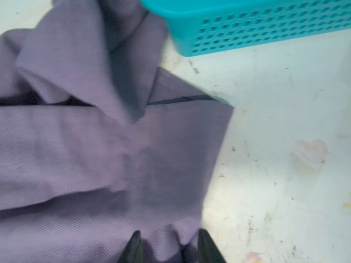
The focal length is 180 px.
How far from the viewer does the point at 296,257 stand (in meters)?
0.19

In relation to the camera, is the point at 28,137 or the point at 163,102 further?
the point at 163,102

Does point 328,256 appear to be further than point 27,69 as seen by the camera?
Yes

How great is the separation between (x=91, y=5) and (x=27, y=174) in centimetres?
15.0

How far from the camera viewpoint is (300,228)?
0.643 feet

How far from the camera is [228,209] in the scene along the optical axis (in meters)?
0.20

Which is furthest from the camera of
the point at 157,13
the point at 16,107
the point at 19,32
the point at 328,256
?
the point at 328,256

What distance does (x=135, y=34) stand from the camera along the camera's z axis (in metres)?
0.22

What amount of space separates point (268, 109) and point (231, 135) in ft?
0.18

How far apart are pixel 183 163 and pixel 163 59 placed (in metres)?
0.13

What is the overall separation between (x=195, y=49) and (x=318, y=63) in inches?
6.26

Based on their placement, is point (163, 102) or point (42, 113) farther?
point (163, 102)

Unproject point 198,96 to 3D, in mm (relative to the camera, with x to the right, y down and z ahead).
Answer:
(27, -39, 217)

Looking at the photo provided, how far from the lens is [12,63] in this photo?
0.16 metres

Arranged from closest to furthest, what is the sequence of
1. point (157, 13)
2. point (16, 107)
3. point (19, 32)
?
point (157, 13), point (16, 107), point (19, 32)

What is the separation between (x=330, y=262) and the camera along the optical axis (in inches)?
7.50

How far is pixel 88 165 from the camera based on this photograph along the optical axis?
164 mm

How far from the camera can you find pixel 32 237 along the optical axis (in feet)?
0.46

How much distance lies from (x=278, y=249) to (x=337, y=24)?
0.807 ft

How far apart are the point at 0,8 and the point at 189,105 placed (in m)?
0.29

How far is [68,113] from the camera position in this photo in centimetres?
16.0

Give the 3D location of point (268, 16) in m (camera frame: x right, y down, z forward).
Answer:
(0.083, -0.097, 0.168)

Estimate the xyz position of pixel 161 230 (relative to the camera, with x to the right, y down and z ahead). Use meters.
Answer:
(-0.014, 0.093, 0.174)
